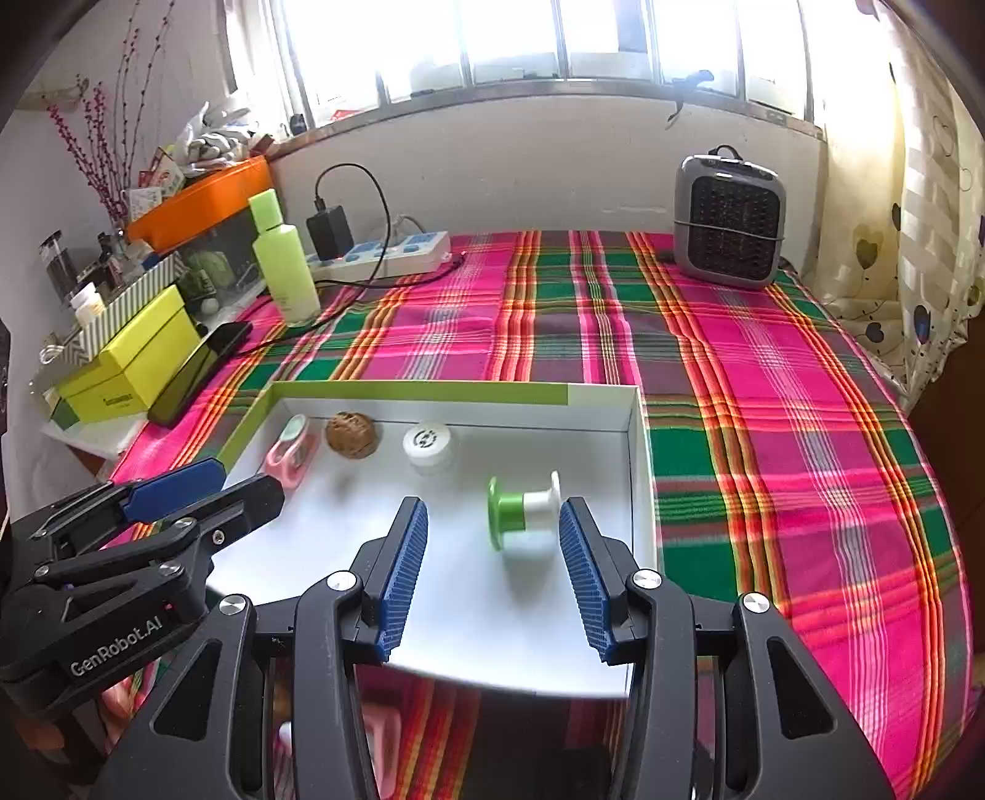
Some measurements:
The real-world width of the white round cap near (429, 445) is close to 0.03 metres.
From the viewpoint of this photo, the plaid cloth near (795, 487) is 0.16 metres away.
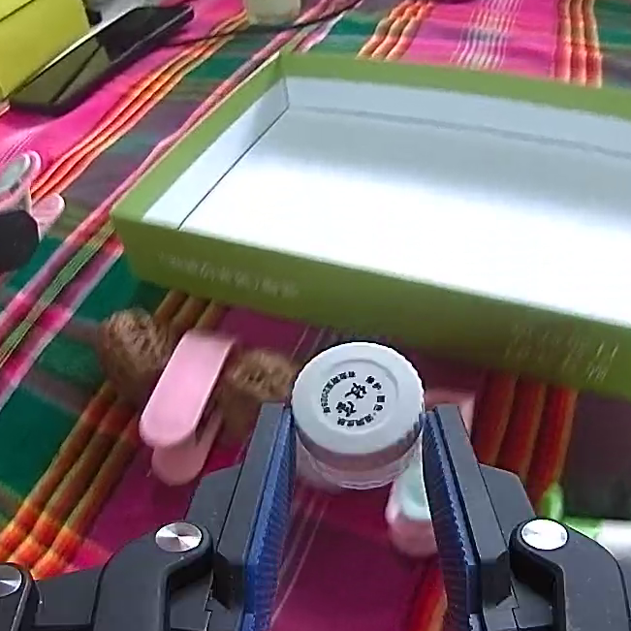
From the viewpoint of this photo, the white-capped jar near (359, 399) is 0.12 metres away.
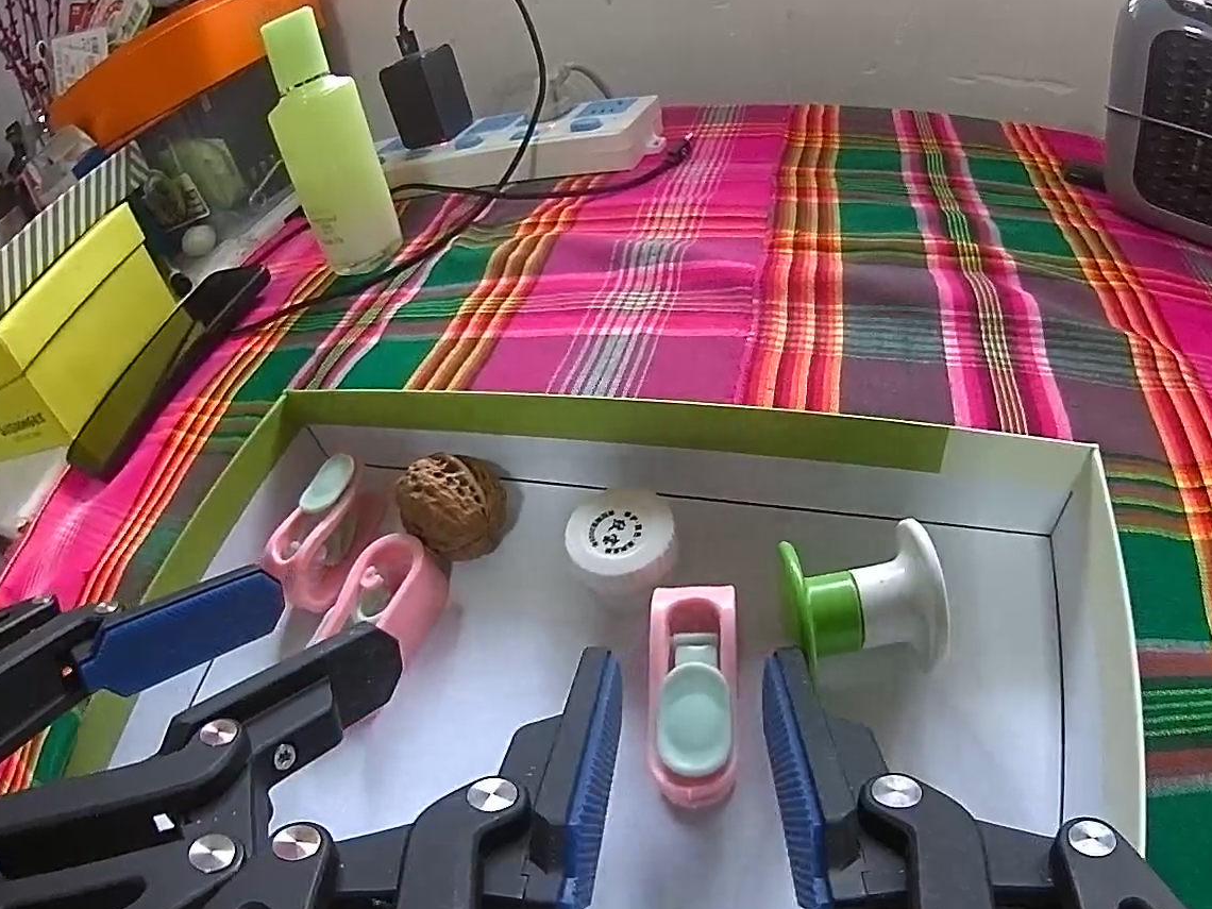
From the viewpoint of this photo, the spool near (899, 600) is 0.12 metres away.
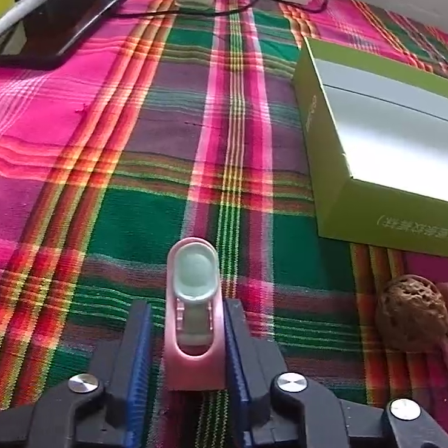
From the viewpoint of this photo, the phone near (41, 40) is 0.25 metres away.
